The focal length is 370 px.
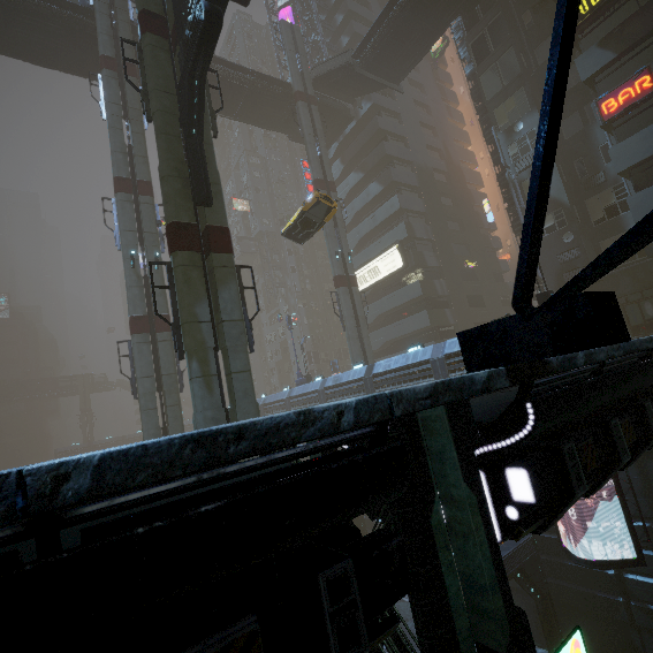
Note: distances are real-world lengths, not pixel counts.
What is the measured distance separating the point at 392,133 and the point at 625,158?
24.1m

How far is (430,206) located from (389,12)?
16.8 meters

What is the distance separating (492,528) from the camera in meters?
3.67

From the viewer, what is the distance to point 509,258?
5560cm

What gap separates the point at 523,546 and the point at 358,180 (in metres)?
36.8

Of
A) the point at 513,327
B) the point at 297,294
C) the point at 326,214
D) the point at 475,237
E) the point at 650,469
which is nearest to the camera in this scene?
the point at 513,327

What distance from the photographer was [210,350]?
12323mm

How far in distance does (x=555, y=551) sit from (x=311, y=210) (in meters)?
19.8

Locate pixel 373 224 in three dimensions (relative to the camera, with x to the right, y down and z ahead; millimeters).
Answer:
(5041, -10897, 39694)

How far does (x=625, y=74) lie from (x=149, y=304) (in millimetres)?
29571

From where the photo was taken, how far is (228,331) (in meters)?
12.8

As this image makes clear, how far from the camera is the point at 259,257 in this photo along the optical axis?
63.5m

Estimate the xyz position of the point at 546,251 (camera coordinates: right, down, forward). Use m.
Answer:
(14.96, -5.06, 25.12)

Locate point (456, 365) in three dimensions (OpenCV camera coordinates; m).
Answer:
(6.70, 2.04, 18.86)

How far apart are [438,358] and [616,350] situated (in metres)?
17.1

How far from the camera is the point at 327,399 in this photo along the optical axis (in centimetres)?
2888

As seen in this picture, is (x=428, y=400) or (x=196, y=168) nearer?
(x=428, y=400)

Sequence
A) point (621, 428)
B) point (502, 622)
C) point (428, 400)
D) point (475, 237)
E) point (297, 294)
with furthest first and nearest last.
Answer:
1. point (297, 294)
2. point (475, 237)
3. point (621, 428)
4. point (502, 622)
5. point (428, 400)

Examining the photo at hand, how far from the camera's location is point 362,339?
30116 mm

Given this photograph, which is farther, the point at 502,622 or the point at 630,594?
the point at 630,594

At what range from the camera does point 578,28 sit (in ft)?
71.5

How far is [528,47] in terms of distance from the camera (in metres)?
26.6

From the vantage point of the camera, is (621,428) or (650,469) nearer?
(621,428)
